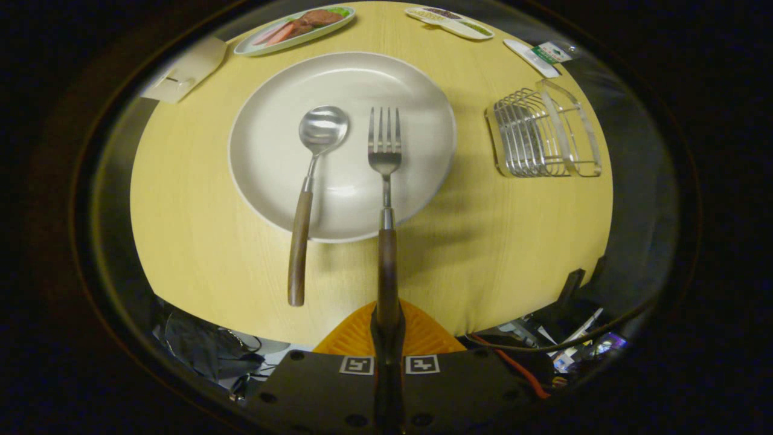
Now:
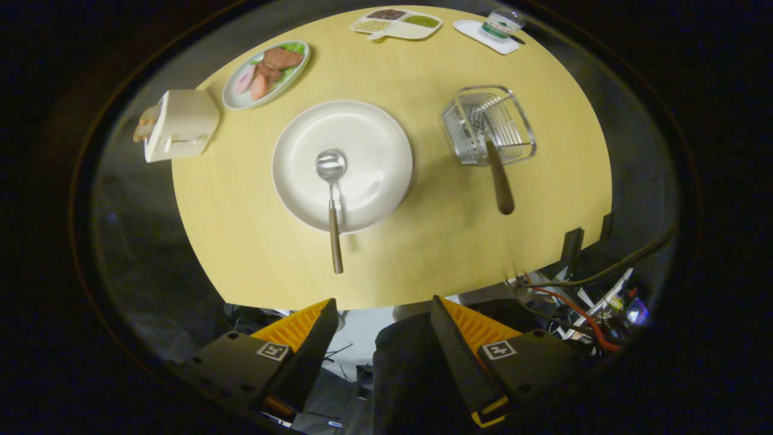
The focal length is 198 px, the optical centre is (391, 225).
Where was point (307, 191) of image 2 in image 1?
[275, 162]
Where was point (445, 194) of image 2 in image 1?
[474, 206]
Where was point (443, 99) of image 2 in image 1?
[489, 98]
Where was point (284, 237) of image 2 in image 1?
[222, 230]
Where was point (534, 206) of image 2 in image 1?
[553, 237]
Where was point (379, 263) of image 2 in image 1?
[359, 295]
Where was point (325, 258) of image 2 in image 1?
[276, 274]
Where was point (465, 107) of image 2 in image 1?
[511, 110]
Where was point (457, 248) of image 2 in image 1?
[471, 282]
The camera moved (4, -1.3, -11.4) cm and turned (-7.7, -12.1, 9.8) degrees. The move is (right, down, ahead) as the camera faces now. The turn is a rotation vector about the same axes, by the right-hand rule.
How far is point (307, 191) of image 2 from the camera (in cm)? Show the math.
Same point in image 1: (275, 162)
Lens distortion: too large to triangulate
Depth ≈ 27.6 cm
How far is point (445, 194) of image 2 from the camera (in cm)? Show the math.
Same point in image 1: (474, 206)
Lens distortion: small
Without the rotation = (474, 206) rotated by (7.7, 12.1, -9.8) degrees = (524, 154)
Parallax in x = 524 − 445 = 79 px
Pixels from centre = 524 − 391 = 133 px
Depth = (focal length × move right − pixels from centre × move ahead) ÷ parallax = (198 × 4 − 133 × (-11.4)) ÷ 79 = (792 − (-1516.2)) ÷ 79 = 2308.2 ÷ 79 = 29.2 cm
